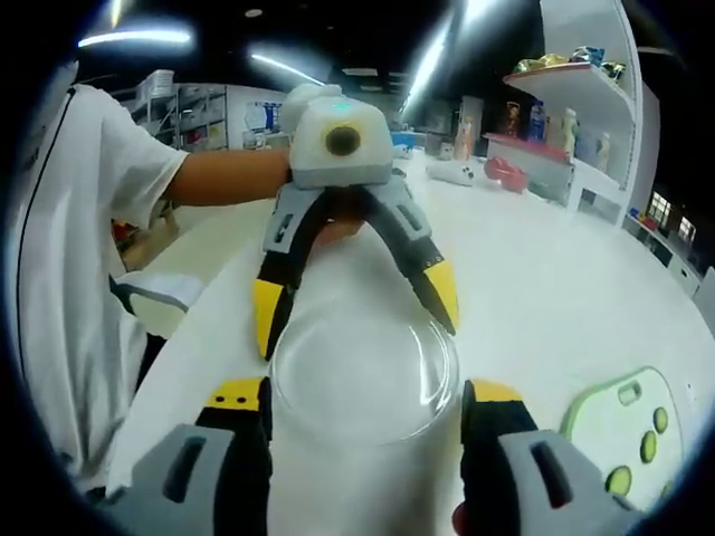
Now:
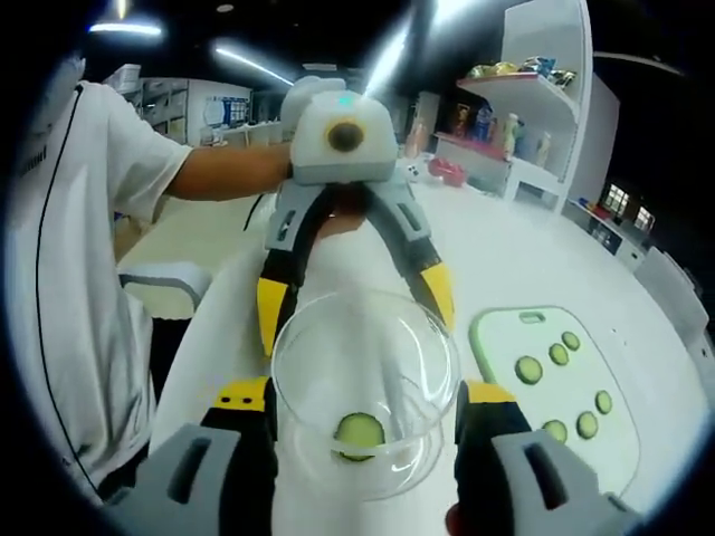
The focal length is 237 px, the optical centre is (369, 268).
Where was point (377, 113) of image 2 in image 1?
moved
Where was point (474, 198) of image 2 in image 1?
[534, 205]
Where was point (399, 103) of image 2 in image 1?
[442, 108]
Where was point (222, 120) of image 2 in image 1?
[265, 124]
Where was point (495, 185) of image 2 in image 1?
[557, 192]
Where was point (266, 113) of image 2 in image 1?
hidden
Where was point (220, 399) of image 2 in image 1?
on the gripper
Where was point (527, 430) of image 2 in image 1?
on the gripper
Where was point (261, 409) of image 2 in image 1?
on the gripper
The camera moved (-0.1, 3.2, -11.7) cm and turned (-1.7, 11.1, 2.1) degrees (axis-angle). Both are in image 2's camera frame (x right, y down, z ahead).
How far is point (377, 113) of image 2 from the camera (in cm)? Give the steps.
In image 1: it moved, so can't triangulate
Depth ≈ 12.8 cm
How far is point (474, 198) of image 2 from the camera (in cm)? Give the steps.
In image 1: (534, 205)
Lens distortion: too large to triangulate
Depth ≈ 64.4 cm
